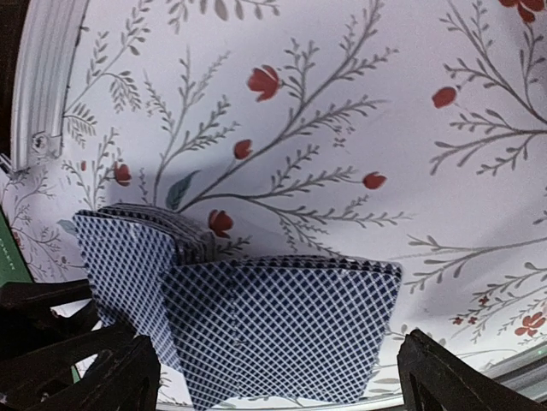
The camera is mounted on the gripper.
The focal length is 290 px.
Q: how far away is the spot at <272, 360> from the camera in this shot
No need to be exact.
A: Around 114 millimetres
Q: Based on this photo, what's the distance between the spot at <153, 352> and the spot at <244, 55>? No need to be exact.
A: Around 113 millimetres
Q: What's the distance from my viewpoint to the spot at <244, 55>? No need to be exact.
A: Around 93 millimetres
